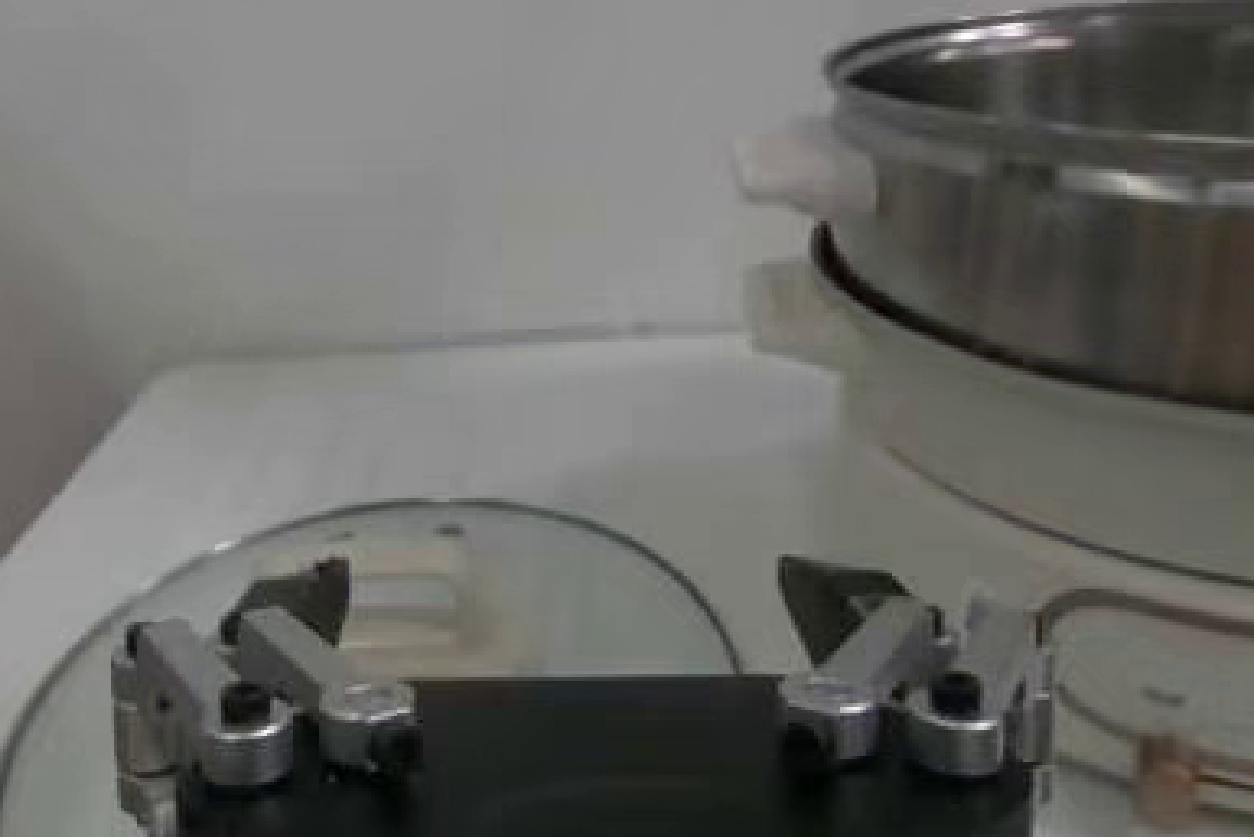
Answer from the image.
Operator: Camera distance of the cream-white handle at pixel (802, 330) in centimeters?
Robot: 40.2
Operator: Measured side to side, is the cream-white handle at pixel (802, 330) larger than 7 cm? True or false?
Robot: False.
